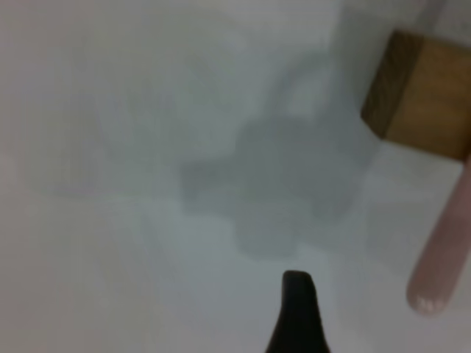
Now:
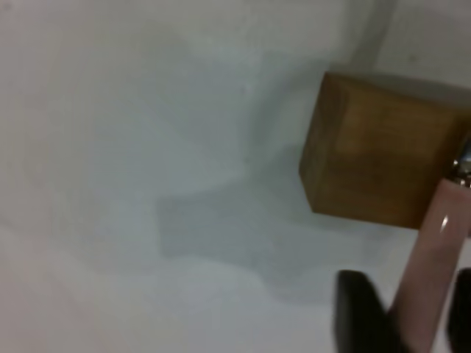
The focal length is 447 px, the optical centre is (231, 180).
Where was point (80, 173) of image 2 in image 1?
[169, 110]
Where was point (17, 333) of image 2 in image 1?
[88, 249]
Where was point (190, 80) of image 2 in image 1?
[275, 37]
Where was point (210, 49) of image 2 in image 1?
[297, 12]
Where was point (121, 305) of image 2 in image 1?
[183, 232]
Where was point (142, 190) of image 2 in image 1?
[219, 130]
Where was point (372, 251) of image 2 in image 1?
[407, 203]
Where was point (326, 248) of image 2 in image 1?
[368, 197]
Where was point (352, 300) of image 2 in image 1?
on the gripper
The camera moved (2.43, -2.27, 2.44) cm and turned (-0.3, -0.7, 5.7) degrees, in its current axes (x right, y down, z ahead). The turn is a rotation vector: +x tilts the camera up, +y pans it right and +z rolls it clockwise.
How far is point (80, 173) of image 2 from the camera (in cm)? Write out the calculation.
In image 1: (169, 110)
Lens distortion: small
Without the rotation = (169, 110) rotated by (0.3, 0.7, -5.7) degrees = (168, 114)
Shift in x = 168 - 80 = 88 px
Pixels from centre = 168 - 231 = -63 px
Depth = (focal length · move right - pixels from centre · move ahead) / shift = (447 · 2.43 - (-63) · 2.44) / 88 = (1086.21 - (-153.72)) / 88 = 1239.93 / 88 = 14.1 cm
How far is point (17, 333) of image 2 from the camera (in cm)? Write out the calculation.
In image 1: (88, 249)
Lens distortion: small
Without the rotation = (88, 249) rotated by (0.3, 0.7, -5.7) degrees = (102, 260)
Shift in x = 102 - 17 = 85 px
Pixels from centre = 102 - 231 = -129 px
Depth = (focal length · move right - pixels from centre · move ahead) / shift = (447 · 2.43 - (-129) · 2.44) / 85 = (1086.21 - (-314.76)) / 85 = 1400.97 / 85 = 16.5 cm
